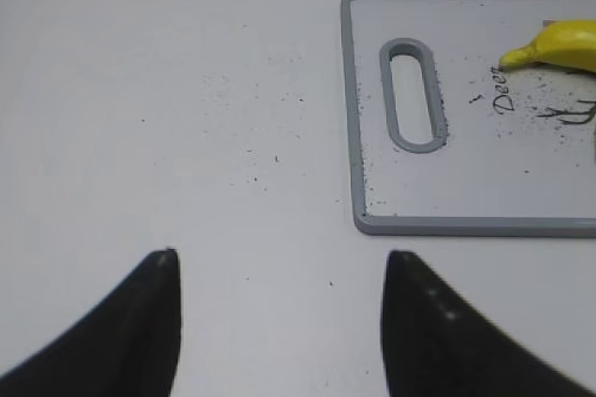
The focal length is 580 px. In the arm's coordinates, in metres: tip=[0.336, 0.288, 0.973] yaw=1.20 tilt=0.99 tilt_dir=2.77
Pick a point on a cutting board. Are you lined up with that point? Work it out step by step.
Cutting board: pixel (502, 166)
Where the gripper would land, going straight down: below the image
Error right in the image ≈ 0.150 m
Error up in the image ≈ 0.170 m
Image right, in the arm's axes = (cos(yaw), sin(yaw)) = (cos(1.20), sin(1.20)) = (0.362, 0.932)
Image up, in the arm's axes = (-sin(yaw), cos(yaw)) = (-0.932, 0.362)
Move = error right × image right + error up × image up = 0.150 × (0.362, 0.932) + 0.170 × (-0.932, 0.362) = (-0.104, 0.201) m
New position = tip + move = (0.336, 0.288) + (-0.104, 0.201) = (0.232, 0.489) m
Distance to move = √((-0.104)² + 0.201²) = 0.226 m
Lined up (within 0.02 m)? 0.226 ≥ 0.02, so no
